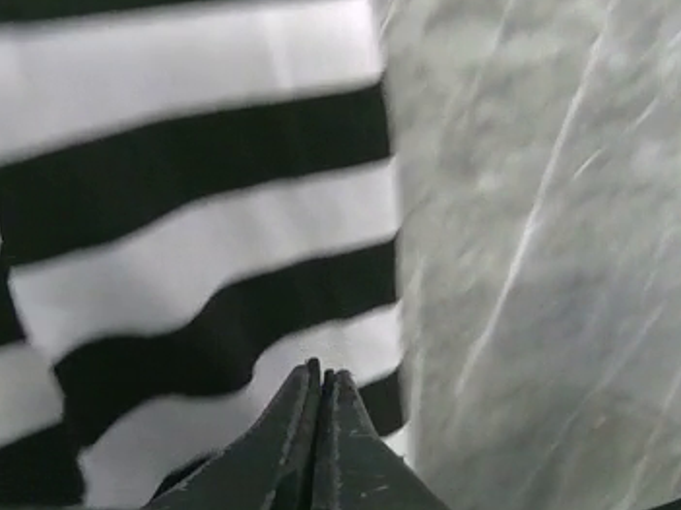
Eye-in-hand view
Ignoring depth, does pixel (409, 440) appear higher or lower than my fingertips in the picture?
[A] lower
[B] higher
A
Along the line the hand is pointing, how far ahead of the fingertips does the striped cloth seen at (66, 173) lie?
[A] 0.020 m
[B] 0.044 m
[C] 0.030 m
C
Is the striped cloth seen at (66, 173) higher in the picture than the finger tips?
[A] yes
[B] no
A
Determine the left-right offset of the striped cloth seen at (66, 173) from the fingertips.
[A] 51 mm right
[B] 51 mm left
B
